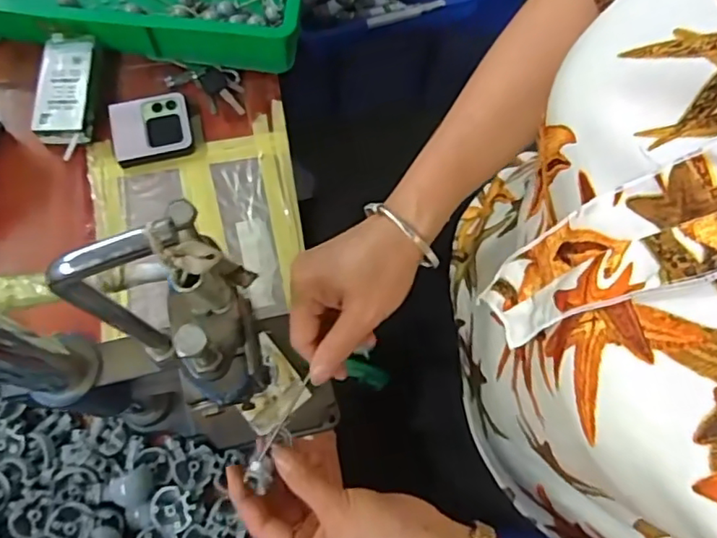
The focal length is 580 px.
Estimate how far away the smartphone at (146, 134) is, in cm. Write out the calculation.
Opposite edges: (111, 140), (191, 123)
True size across the view ≈ 9.3 cm
Size in the image = √((191 − 111)² + (140 − 123)²) = 82 px
Distance from the camera = focal length × true size / size in the image = 580 × 9.3 / 82 = 65.8 cm
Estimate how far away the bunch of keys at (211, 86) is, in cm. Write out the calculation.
Opposite edges: (164, 81), (244, 91)
True size across the view ≈ 9.5 cm
Size in the image = √((244 − 164)² + (91 − 81)²) = 81 px
Distance from the camera = focal length × true size / size in the image = 580 × 9.5 / 81 = 68.0 cm
